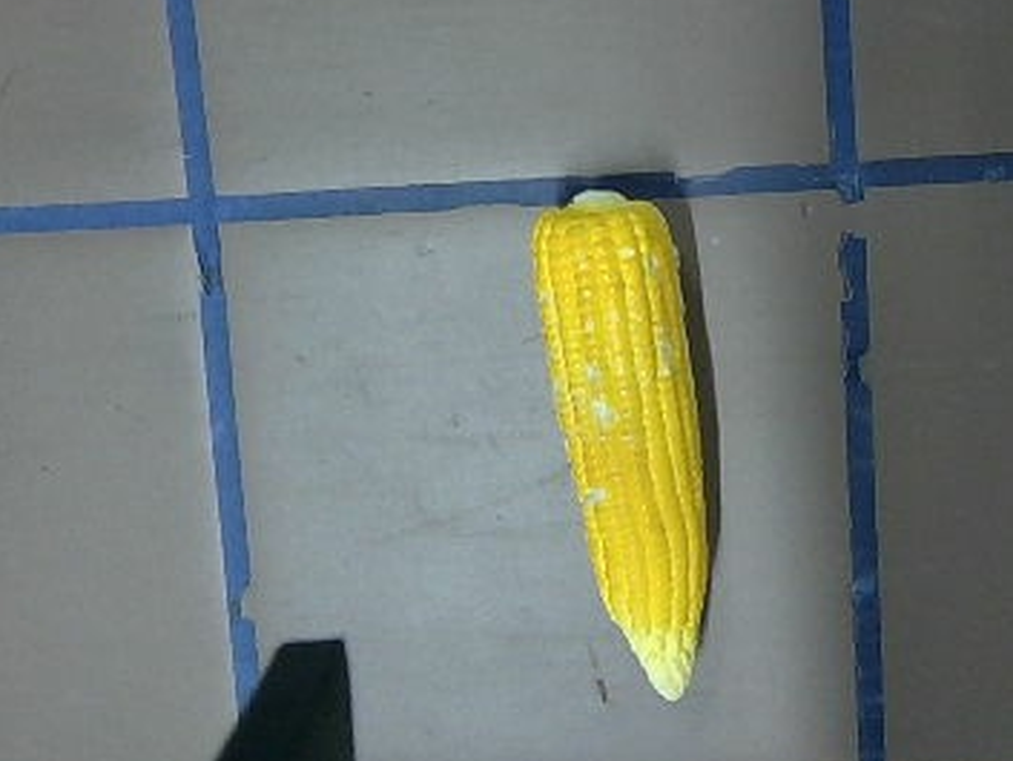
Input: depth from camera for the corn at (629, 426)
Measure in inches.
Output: 17.9
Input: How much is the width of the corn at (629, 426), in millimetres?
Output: 47
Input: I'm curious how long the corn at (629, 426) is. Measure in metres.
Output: 0.186
